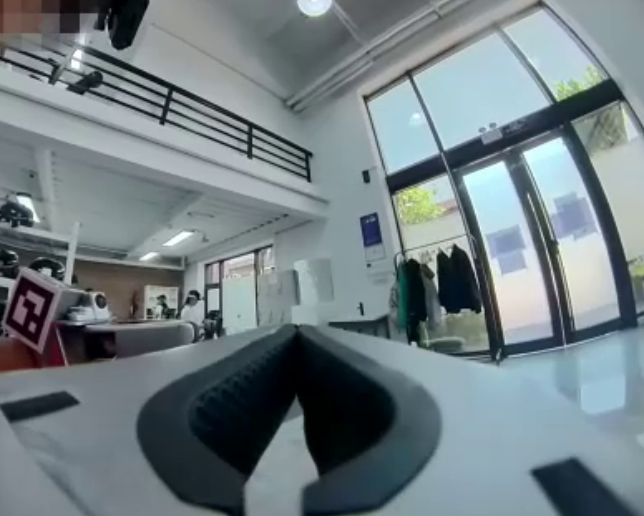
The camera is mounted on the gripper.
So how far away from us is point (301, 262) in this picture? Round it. ~361 centimetres
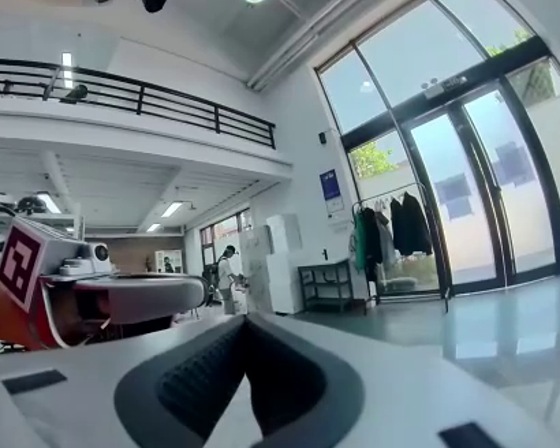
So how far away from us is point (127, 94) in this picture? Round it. ~196 centimetres
